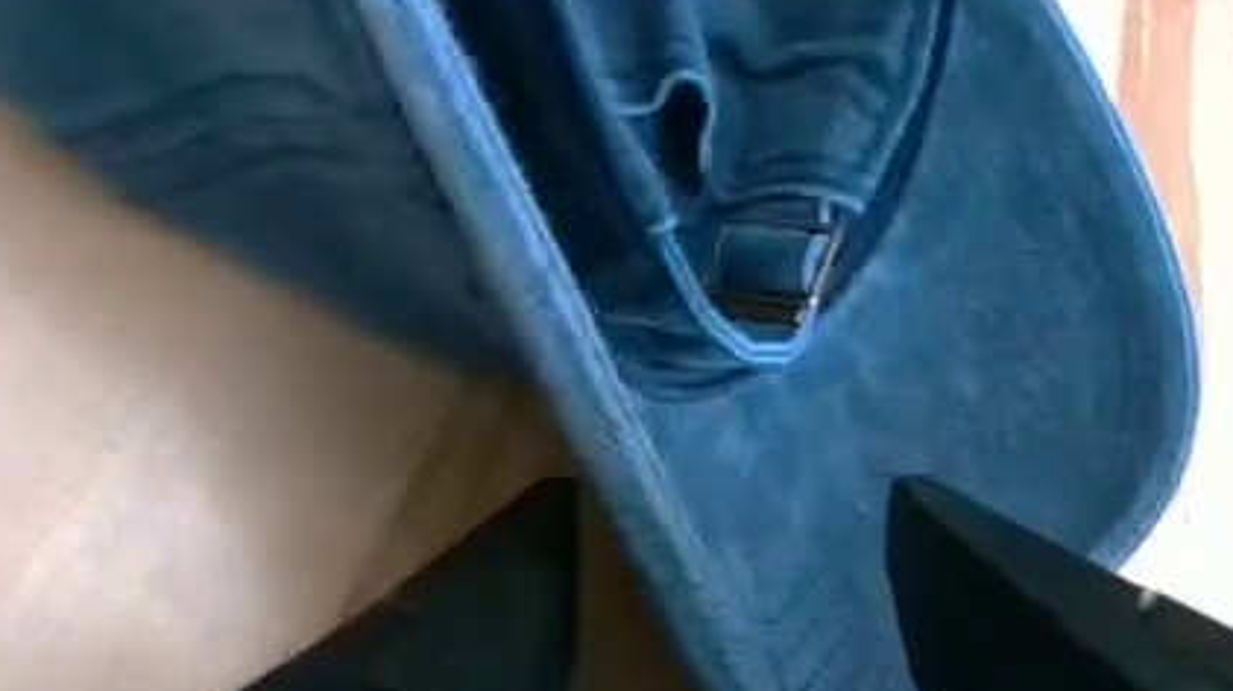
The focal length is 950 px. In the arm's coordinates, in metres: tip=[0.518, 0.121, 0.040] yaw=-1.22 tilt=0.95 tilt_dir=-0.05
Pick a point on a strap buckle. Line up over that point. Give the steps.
Strap buckle: pixel (777, 267)
Spot straight below the gripper: (596, 587)
Gap right in the picture ≈ 0.020 m
Gap up in the picture ≈ 0.050 m
Picture right, in the arm's axes = (cos(yaw), sin(yaw)) = (cos(-1.22), sin(-1.22)) = (0.344, -0.939)
Picture up, in the arm's axes = (-sin(yaw), cos(yaw)) = (0.939, 0.344)
Move = gap right · picture right + gap up · picture up = 0.020 · (0.344, -0.939) + 0.050 · (0.939, 0.344) = (0.054, -0.002) m
New position = tip + move = (0.518, 0.121) + (0.054, -0.002) = (0.572, 0.119) m
Distance to move = √(0.054² + (-0.002)²) = 0.054 m
Lined up before the move (within 0.02 m)? 0.054 ≥ 0.02, so no
